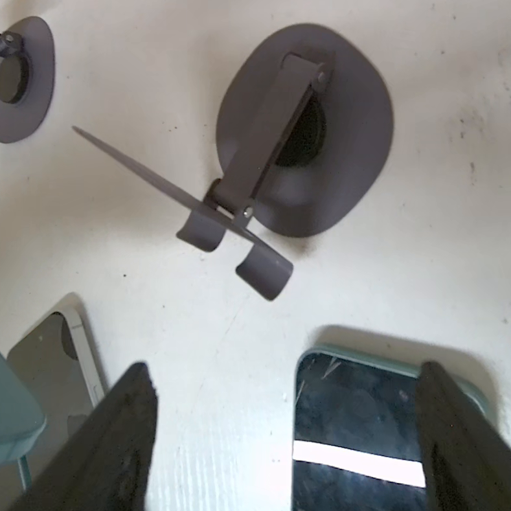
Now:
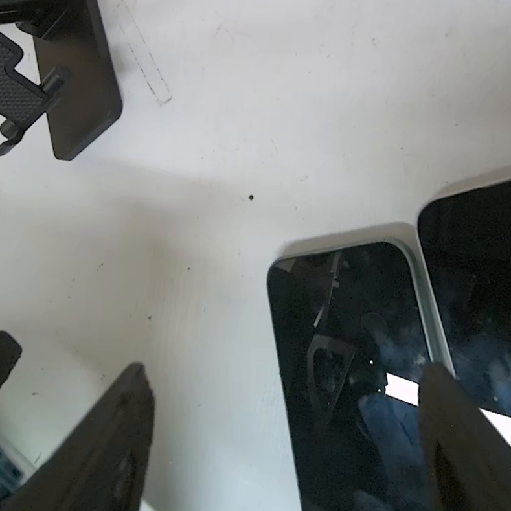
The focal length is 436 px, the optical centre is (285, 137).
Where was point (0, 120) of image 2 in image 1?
out of view
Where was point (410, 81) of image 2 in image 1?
[12, 268]
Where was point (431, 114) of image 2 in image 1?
[21, 289]
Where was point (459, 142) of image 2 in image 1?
[32, 305]
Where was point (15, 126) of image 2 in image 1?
out of view
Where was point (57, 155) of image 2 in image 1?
out of view
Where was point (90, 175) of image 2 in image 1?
out of view
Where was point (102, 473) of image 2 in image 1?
on the gripper
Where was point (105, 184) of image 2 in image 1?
out of view
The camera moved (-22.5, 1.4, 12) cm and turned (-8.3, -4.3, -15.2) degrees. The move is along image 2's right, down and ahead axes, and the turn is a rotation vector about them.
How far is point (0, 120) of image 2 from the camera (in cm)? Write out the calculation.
Match in image 1: out of view, so can't triangulate
Depth ≈ 38.0 cm
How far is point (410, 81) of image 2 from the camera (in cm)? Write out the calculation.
Match in image 1: (12, 268)
Lens distortion: small, but non-square pixels can throw off triangulation
Depth ≈ 18.9 cm
